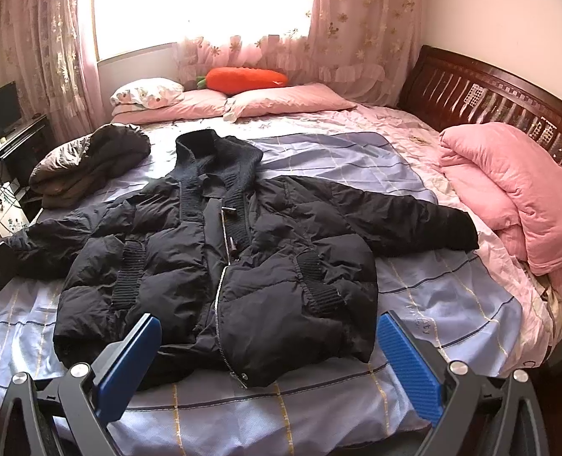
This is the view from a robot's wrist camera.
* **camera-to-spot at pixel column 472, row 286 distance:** 47.1 cm.
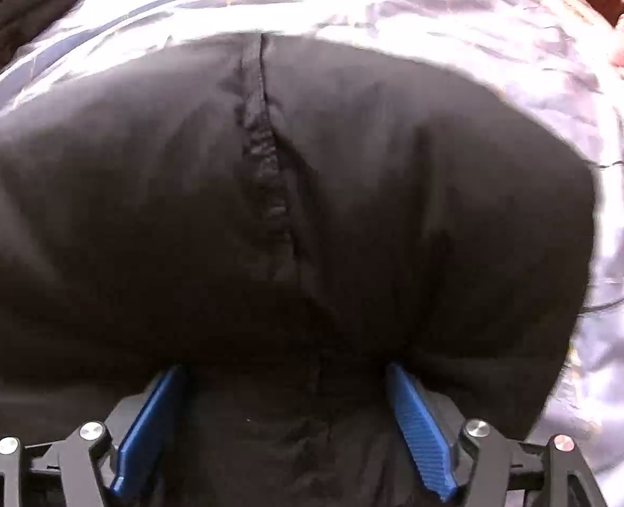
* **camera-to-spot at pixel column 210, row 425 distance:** 10.4 cm.
